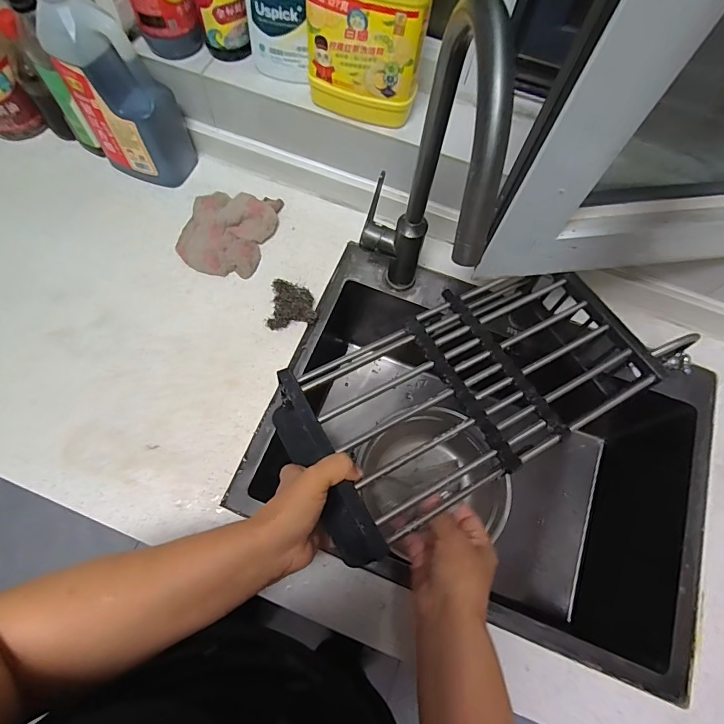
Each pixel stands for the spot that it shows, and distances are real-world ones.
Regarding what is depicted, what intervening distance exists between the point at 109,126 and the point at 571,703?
0.972 m

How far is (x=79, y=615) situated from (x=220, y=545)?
0.096m

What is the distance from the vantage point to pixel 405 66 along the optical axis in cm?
54.0

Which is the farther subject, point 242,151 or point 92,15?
point 242,151

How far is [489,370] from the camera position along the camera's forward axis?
44.9 cm

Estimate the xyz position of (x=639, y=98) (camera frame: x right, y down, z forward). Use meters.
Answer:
(0.194, -0.184, 0.313)

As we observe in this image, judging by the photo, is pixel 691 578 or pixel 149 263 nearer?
pixel 691 578

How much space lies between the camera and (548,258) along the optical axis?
0.484 meters

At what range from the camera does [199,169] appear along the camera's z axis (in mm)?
745

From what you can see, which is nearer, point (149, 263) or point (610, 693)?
point (610, 693)

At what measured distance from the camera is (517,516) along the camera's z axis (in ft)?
3.346

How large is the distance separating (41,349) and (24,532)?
118.4 centimetres

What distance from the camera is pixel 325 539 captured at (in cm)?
42.4

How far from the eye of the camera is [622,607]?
2.556 feet

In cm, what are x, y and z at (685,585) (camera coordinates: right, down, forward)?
(41.1, 28.6, 55.1)

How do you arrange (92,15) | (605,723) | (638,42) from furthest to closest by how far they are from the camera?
(92,15) → (605,723) → (638,42)

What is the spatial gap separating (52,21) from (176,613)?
0.708m

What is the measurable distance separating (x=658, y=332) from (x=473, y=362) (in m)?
0.447

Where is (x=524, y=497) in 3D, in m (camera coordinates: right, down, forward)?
(0.386, 0.326, 1.027)

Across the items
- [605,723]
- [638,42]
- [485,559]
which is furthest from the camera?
[605,723]

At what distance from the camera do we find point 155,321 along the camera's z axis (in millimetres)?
623

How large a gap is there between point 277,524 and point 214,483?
24.2 centimetres

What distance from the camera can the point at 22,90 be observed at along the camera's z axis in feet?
2.331
